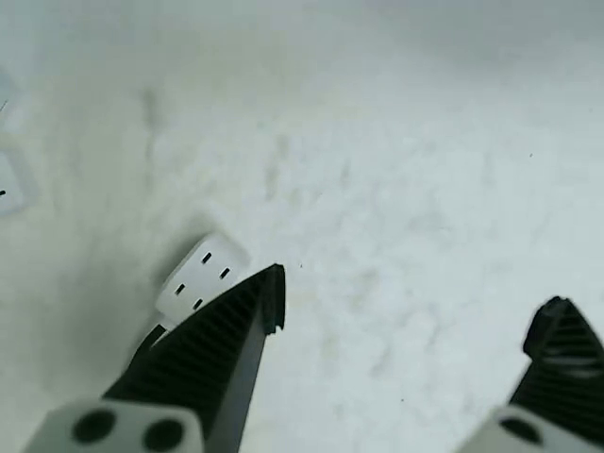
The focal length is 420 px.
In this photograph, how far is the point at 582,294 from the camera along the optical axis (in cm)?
24.2

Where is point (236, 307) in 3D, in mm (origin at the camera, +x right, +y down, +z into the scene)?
(-20, 21, 114)

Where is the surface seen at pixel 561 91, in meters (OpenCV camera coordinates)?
(0.132, -0.071, 0.225)

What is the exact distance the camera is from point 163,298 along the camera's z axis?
9.25 inches

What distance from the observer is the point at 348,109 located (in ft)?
0.736

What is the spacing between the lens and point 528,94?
22.5 cm

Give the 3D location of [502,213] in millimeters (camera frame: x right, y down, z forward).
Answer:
(106, -7, 234)

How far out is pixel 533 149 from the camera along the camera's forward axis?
0.229 metres

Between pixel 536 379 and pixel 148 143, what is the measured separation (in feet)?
0.671

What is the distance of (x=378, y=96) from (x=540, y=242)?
120mm

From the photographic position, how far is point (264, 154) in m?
0.227

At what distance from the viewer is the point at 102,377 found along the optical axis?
0.244 metres

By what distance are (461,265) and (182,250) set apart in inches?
6.10

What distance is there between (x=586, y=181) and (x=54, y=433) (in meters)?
0.259

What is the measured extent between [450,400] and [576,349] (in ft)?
0.566

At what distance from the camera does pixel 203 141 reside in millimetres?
225

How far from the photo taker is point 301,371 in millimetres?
245

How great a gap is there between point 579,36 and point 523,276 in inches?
5.12
